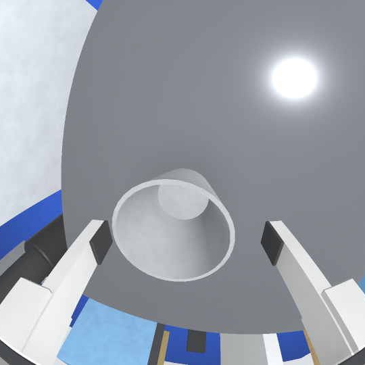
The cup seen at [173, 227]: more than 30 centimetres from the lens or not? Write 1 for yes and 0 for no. 0
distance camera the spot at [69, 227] 22.0 centimetres
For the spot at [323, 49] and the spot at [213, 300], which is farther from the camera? The spot at [213, 300]
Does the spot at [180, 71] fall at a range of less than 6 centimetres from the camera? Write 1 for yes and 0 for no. 0
